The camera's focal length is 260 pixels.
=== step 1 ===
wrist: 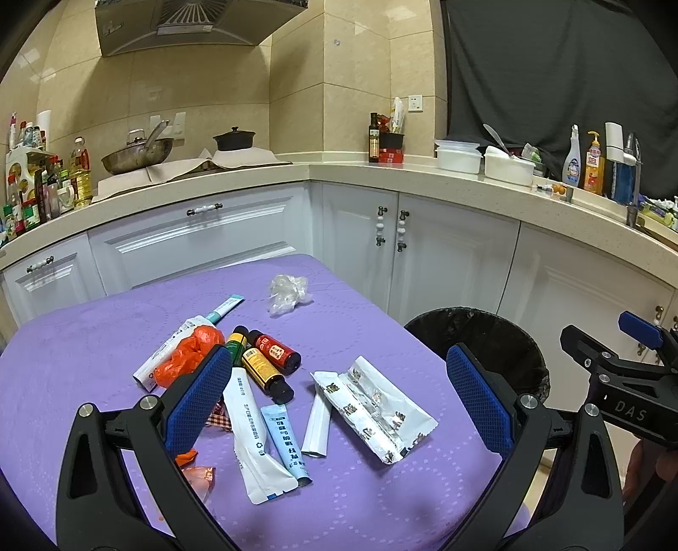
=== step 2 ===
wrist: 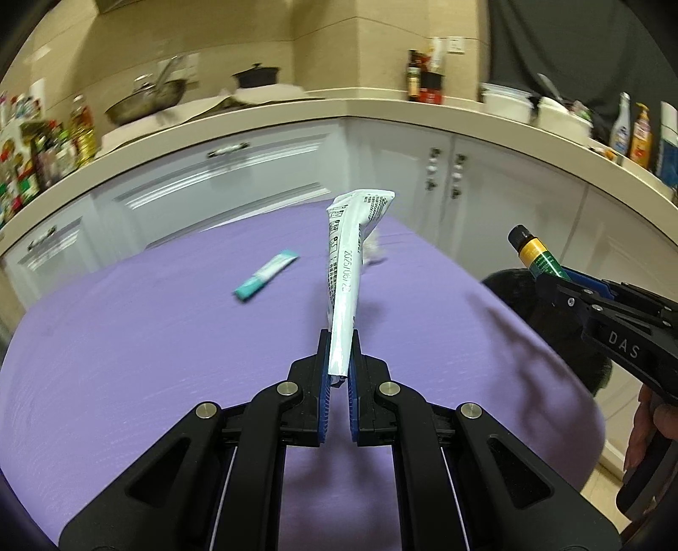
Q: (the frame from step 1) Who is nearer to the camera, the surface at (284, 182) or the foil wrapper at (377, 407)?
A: The foil wrapper at (377, 407).
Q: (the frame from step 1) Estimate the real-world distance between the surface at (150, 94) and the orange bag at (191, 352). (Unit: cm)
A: 133.8 centimeters.
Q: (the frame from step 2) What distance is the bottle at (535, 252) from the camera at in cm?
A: 15.9 centimeters.
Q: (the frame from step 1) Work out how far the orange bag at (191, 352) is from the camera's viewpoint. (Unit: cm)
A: 23.0 centimeters.
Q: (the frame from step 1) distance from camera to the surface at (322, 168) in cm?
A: 86.4 centimeters.
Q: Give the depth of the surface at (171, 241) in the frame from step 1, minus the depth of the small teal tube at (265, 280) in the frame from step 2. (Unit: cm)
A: 40.9 centimeters.
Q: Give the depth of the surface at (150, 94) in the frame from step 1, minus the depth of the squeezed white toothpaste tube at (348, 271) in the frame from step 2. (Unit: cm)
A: 65.9 centimeters.
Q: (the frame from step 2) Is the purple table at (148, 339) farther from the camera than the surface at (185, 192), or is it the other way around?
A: The surface at (185, 192).
